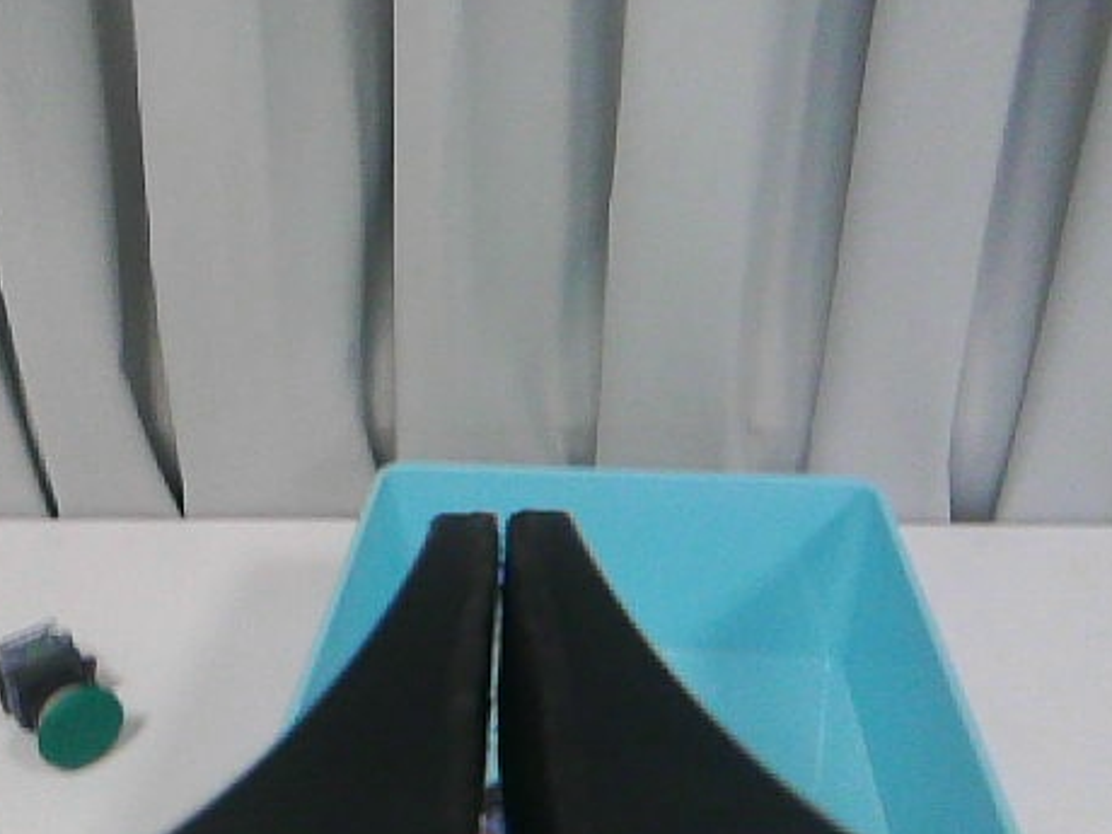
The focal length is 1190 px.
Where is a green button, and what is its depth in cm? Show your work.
Position in the image: (83, 714)
Edge pixels: (39, 726), (119, 726)
Span in pixels = 119 - 39 = 80 px
Actual span ≈ 3.4 cm
Depth = focal length × actual span / span in pixels = 1190 × 3.4 / 80 = 50.6 cm
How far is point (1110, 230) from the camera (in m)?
0.61
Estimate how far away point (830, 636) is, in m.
0.58
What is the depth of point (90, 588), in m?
0.66
